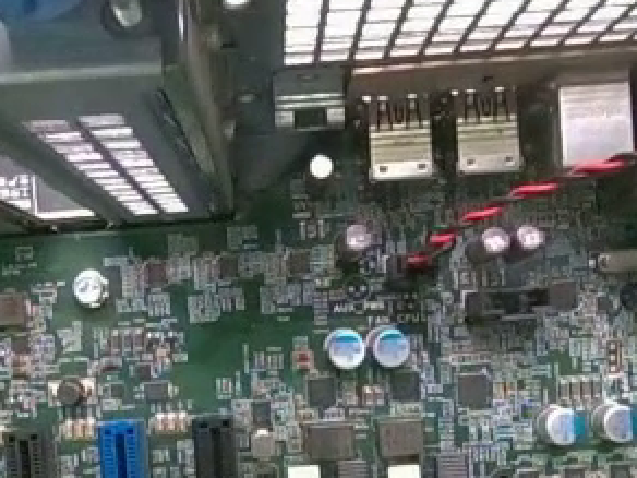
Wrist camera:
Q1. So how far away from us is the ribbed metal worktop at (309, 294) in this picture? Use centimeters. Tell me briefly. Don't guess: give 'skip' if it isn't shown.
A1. skip

